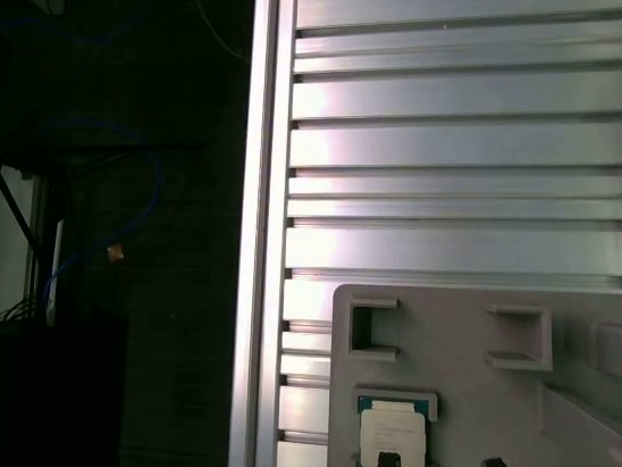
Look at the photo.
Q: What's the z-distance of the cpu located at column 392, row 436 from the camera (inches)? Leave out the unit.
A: 12.6
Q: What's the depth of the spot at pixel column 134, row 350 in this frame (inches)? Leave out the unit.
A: 51.5
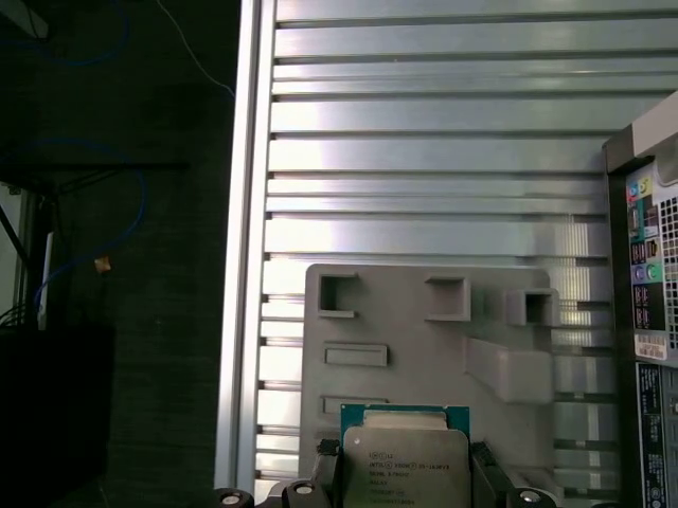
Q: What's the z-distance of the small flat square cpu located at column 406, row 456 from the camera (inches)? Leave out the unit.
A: 5.7
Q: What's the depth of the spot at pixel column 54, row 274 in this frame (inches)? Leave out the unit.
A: 56.6
